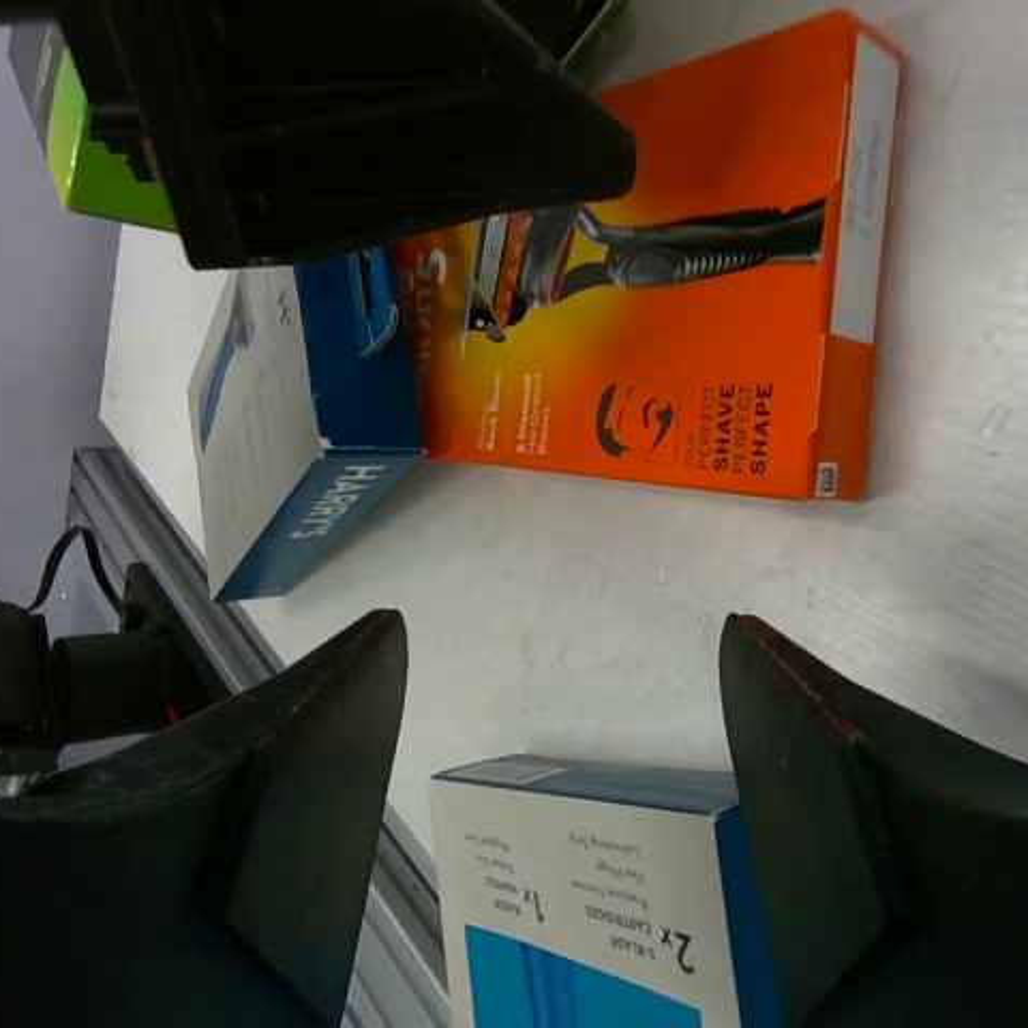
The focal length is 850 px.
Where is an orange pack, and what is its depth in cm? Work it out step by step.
Position in the image: (669, 333)
Endpoints: (623, 478), (657, 76)
Apparent size = √((657 - 623)² + (478 - 76)²) = 403 px
Physical size ≈ 9.7 cm
Distance = focal length × physical size / apparent size = 850 × 9.7 / 403 = 20.5 cm
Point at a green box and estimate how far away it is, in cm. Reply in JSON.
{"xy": [93, 180], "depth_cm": 34.1}
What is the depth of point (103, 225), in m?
0.66
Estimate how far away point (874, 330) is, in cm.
18.6
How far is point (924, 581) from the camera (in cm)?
17.7
